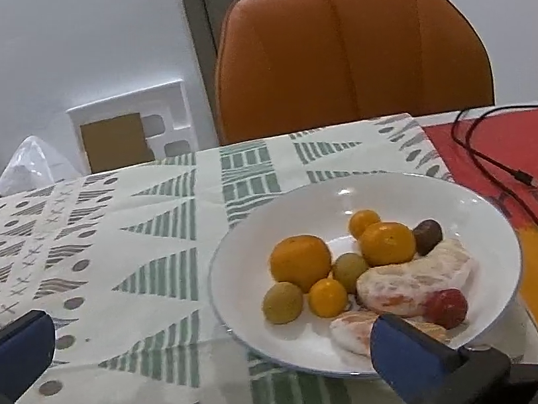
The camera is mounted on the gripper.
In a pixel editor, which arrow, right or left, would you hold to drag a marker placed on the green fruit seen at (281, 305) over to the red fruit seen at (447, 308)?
right
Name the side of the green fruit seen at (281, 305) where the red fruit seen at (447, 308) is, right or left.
right
